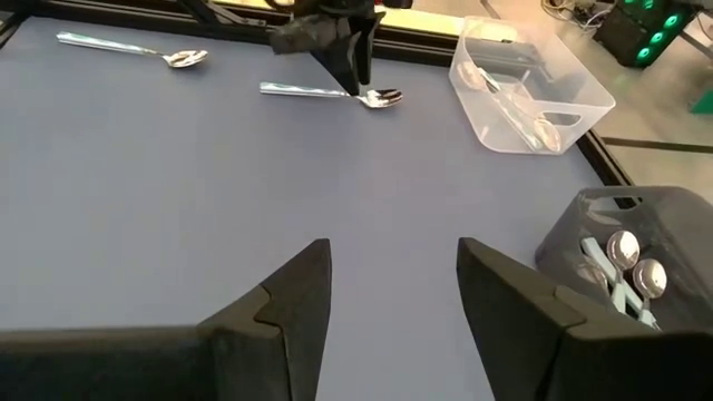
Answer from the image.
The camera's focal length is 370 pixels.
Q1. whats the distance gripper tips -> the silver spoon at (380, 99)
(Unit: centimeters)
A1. 38.2 centimetres

